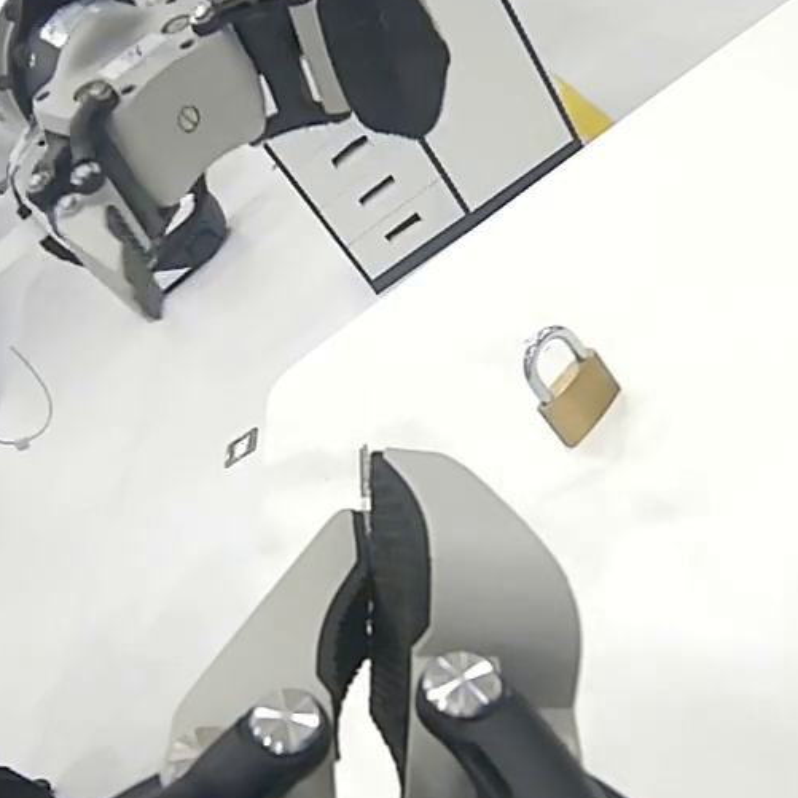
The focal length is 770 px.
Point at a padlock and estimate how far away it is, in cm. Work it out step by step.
Pixel: (571, 391)
Edges: (538, 408), (595, 351)
Size in pixels = √((595 - 538)² + (408 - 351)²) = 81 px
True size ≈ 4.2 cm
Distance from the camera = focal length · true size / size in pixels = 770 · 4.2 / 81 = 39.9 cm
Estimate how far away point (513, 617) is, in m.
0.096
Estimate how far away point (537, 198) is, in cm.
62.1
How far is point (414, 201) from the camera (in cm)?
216.2
